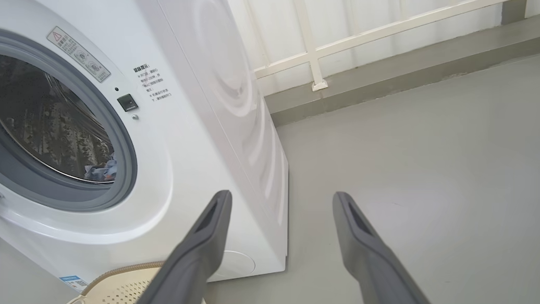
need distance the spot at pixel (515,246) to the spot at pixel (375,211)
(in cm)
My estimate is 23.7 centimeters.
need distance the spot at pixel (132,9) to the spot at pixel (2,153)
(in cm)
My estimate is 40.6 centimeters.
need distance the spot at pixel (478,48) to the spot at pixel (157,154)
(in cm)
My estimate is 108.5 centimeters.
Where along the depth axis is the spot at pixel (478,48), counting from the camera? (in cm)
Roughly 86.3 centimeters.
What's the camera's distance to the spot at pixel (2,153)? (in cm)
Maybe 43.7 centimeters.
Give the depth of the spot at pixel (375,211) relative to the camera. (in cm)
It's roughly 55.9 centimeters from the lens.
